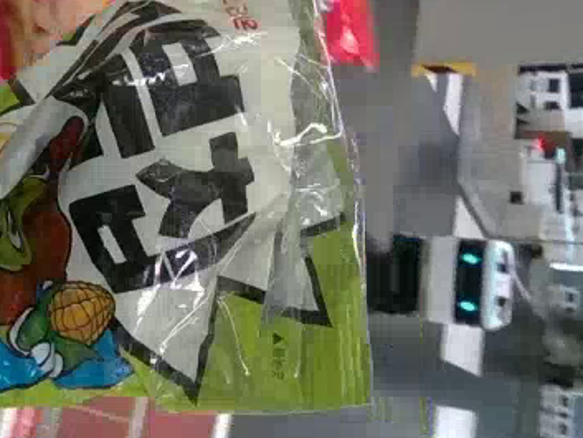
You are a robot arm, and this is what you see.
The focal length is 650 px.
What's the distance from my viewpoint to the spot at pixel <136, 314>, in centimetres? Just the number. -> 16.7
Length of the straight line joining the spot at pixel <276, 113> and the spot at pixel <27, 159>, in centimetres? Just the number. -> 6.7
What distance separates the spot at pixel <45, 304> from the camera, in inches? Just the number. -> 6.6
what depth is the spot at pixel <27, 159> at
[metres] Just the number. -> 0.165
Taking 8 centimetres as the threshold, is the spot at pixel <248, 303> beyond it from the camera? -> yes
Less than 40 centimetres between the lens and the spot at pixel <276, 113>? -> yes
